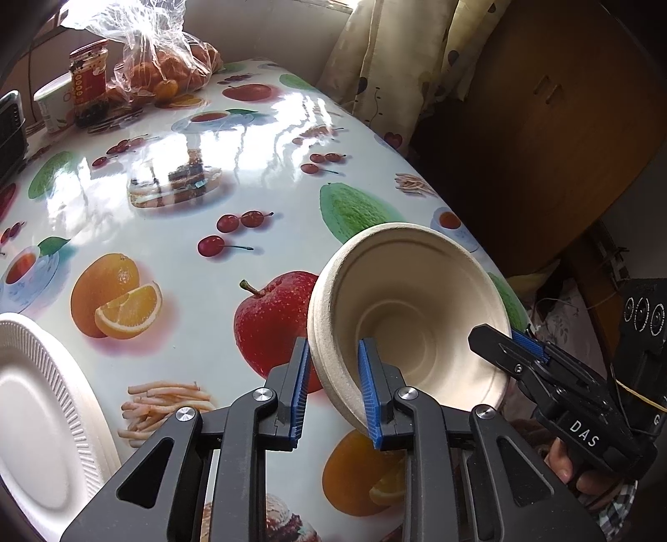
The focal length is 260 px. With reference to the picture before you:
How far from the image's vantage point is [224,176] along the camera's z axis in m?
0.213

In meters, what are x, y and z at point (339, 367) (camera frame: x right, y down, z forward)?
(0.003, 0.036, 0.101)

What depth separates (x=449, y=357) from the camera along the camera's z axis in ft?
0.528

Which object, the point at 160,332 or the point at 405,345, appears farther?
the point at 405,345

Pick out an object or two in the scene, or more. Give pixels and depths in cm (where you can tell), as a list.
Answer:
- paper-pulp bowl [411, 317]: 17.7 cm
- fruit-printed table [175, 234]: 16.8 cm
- white ribbed plate [38, 413]

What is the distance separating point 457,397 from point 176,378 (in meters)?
0.173

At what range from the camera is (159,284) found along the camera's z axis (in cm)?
14.6

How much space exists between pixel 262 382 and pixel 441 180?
982mm

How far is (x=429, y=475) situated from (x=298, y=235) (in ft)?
0.614

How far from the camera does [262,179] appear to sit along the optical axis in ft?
0.742

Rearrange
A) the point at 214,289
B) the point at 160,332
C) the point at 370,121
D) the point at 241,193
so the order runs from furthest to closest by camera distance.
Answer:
1. the point at 370,121
2. the point at 241,193
3. the point at 214,289
4. the point at 160,332

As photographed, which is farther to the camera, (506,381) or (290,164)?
(290,164)

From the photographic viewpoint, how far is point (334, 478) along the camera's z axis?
0.122 meters

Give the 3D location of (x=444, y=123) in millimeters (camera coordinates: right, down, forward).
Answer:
(425, -593, 773)

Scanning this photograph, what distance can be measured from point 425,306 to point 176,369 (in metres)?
0.170

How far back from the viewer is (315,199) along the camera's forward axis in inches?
9.20

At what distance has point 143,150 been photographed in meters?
0.198

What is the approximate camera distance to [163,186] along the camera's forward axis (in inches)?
7.27
